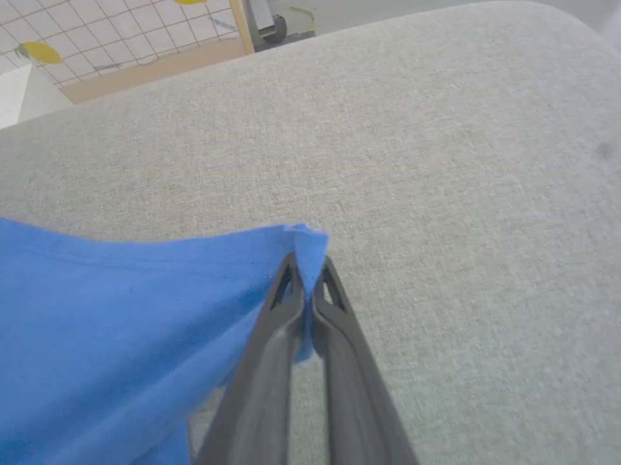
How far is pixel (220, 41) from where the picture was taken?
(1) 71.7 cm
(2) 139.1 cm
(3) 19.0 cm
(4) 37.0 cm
1
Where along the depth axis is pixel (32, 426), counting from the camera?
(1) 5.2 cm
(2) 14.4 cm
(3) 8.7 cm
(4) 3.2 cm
2
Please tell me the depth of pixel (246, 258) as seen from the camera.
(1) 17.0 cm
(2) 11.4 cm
1
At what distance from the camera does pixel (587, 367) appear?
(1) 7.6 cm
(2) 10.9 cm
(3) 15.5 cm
3
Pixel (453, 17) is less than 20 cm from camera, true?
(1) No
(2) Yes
1
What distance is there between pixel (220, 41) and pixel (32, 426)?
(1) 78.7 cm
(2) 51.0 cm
1
